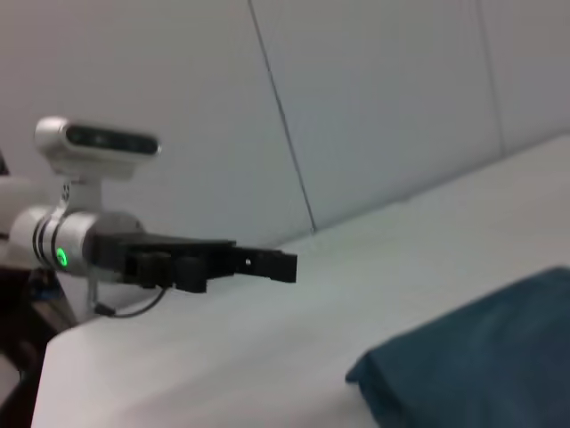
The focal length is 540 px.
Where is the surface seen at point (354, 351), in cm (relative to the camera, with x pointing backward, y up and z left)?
(-51.3, -12.9, -6.1)

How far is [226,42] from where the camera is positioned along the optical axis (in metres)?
0.782

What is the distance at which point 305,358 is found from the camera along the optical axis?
1.729 ft

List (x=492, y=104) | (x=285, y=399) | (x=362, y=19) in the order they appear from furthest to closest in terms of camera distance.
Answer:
(x=492, y=104)
(x=362, y=19)
(x=285, y=399)

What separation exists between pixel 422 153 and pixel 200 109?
384 millimetres

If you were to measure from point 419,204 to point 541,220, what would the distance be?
8.53 inches

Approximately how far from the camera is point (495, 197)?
2.606 ft

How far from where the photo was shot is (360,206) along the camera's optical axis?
0.912 meters

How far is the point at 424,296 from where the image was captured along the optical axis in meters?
0.576

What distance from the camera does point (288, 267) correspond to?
1.311ft

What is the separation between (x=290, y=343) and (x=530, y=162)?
0.561 meters

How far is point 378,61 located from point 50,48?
18.81 inches

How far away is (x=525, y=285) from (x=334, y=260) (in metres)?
0.271

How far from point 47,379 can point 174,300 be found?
0.633 feet

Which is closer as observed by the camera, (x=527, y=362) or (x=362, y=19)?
(x=527, y=362)

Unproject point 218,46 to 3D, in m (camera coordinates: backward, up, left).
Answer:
(-0.780, 0.242, 0.103)

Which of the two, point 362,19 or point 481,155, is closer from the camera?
point 362,19

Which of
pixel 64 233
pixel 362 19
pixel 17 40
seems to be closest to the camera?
pixel 64 233

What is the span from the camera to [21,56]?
70.9cm

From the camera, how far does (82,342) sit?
734 millimetres

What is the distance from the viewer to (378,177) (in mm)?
910

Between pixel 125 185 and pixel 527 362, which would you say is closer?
pixel 527 362

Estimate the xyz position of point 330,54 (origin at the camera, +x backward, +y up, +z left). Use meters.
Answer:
(-0.834, 0.247, -0.063)
